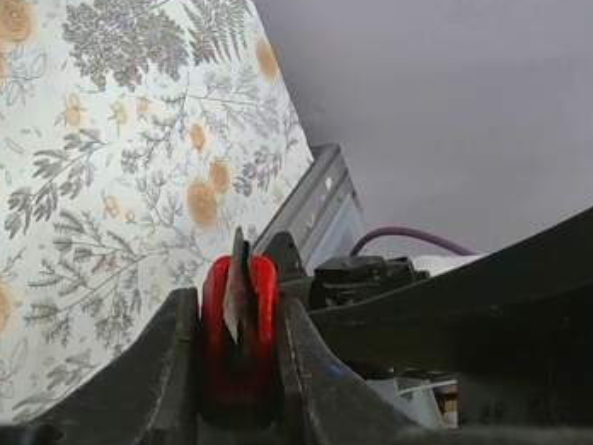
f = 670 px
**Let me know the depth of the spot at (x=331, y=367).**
~101 millimeters

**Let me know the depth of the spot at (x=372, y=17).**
~697 millimeters

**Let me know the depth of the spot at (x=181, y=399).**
~85 millimeters

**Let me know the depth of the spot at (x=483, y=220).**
~780 millimeters

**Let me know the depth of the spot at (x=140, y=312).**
~436 millimeters

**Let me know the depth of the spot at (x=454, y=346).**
~213 millimeters

